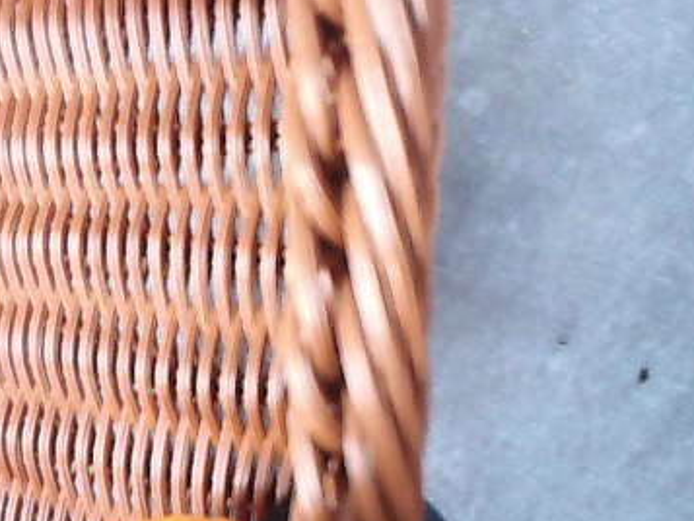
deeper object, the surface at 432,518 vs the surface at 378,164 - the surface at 432,518
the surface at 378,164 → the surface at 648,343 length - 0.174 m
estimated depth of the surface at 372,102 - 0.085 m
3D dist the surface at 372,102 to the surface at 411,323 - 0.022 m
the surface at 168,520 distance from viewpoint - 0.153 m
